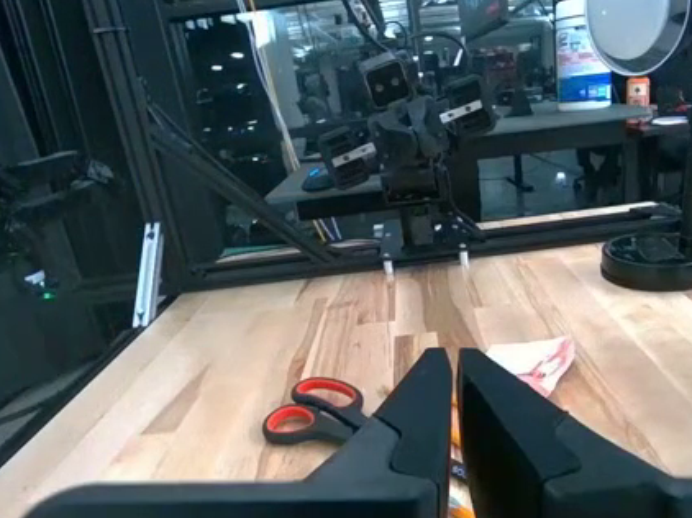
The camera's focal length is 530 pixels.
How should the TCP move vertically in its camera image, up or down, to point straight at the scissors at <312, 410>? down
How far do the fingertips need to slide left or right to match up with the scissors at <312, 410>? 0.085 m left
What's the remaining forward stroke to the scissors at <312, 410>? 0.253 m
